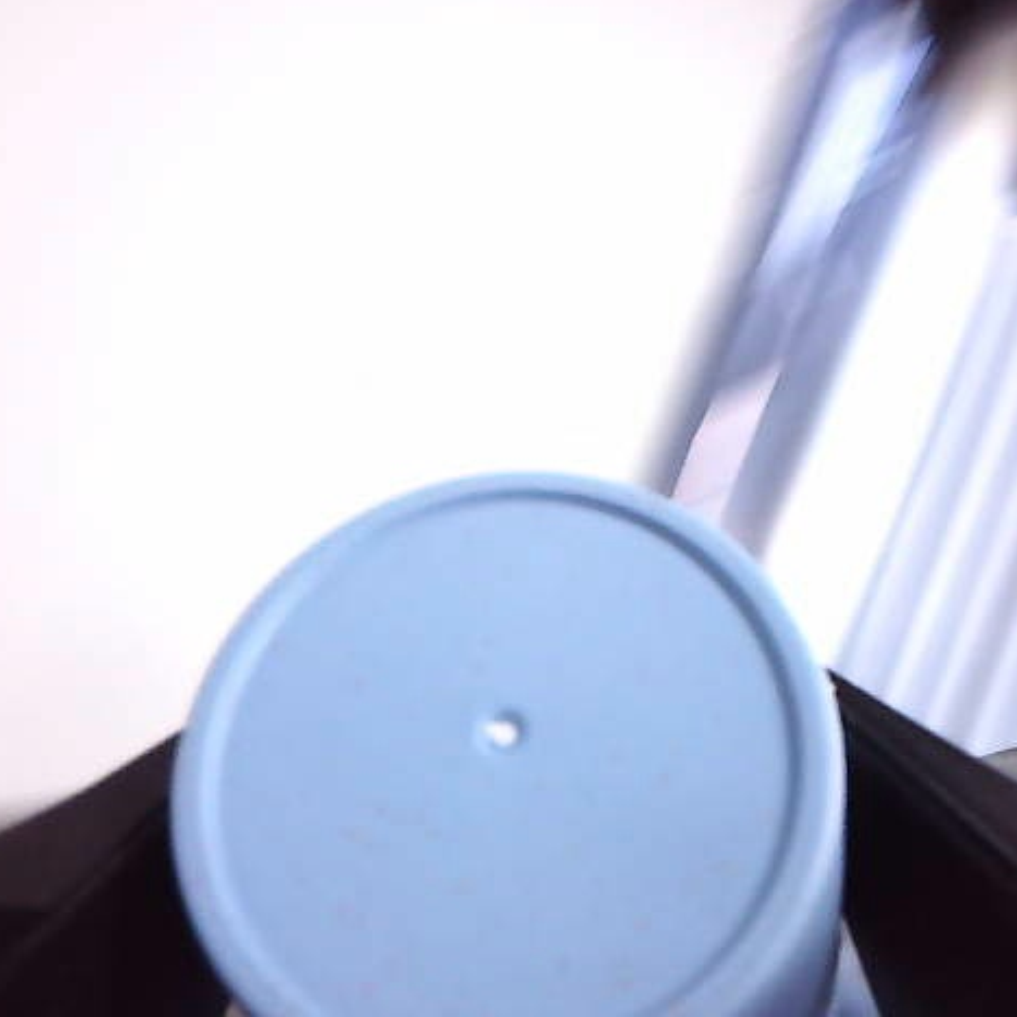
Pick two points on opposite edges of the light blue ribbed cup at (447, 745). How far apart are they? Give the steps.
Actual size ≈ 5.9 cm
Endpoints: (181, 745), (839, 745)
Size in pixels = 839 - 181 = 658 px
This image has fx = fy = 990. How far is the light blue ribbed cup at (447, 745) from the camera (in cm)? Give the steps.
Depth = focal length * actual size / size in pixels = 990 * 5.9 / 658 = 8.9 cm
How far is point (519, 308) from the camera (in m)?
1.04
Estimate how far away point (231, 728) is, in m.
0.09
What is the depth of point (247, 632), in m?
0.10
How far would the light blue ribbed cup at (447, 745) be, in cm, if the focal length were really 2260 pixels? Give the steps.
Depth = focal length * actual size / size in pixels = 2260 * 5.9 / 658 = 20.3 cm
